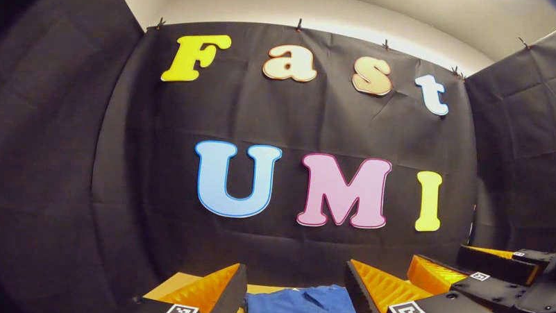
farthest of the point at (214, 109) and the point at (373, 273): point at (214, 109)
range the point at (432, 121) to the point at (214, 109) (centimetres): 84.6
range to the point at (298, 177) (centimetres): 70.9
